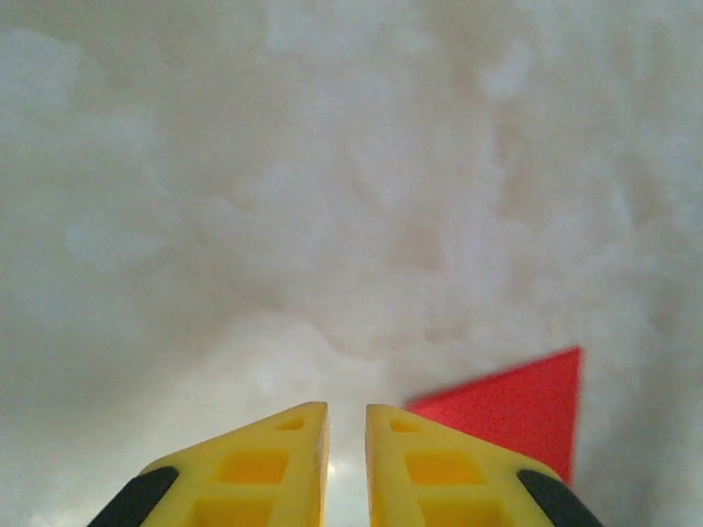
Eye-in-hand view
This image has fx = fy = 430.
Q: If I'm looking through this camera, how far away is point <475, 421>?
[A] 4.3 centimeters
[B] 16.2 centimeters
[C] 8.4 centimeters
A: [B] 16.2 centimeters
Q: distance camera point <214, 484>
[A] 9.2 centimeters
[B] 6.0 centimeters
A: [B] 6.0 centimeters
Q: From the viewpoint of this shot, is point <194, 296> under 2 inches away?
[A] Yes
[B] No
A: [B] No
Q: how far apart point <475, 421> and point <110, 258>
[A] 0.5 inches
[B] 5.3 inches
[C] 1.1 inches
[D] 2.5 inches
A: [B] 5.3 inches
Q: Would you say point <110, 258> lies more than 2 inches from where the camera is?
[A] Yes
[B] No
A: [A] Yes
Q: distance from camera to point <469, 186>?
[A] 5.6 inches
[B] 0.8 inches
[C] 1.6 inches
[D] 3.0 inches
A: [A] 5.6 inches
